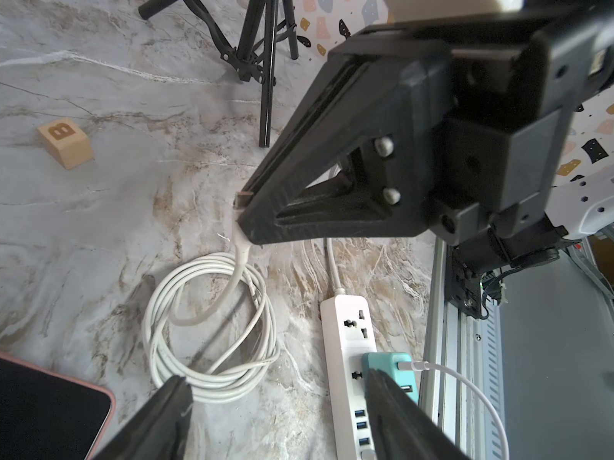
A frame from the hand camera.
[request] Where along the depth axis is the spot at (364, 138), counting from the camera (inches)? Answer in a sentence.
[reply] In camera coordinates, the spot at (364, 138) has a depth of 3.7 inches.
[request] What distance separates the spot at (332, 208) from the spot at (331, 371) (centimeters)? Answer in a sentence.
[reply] The direct distance between the spot at (332, 208) and the spot at (331, 371) works out to 22.0 centimeters.
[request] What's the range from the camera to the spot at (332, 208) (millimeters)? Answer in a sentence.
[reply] The camera is separated from the spot at (332, 208) by 122 millimeters.
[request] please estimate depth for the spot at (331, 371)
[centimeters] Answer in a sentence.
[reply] From the lens, the spot at (331, 371) is about 28.0 centimeters away.
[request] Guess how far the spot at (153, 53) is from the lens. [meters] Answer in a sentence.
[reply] The range from the camera to the spot at (153, 53) is 0.364 meters.
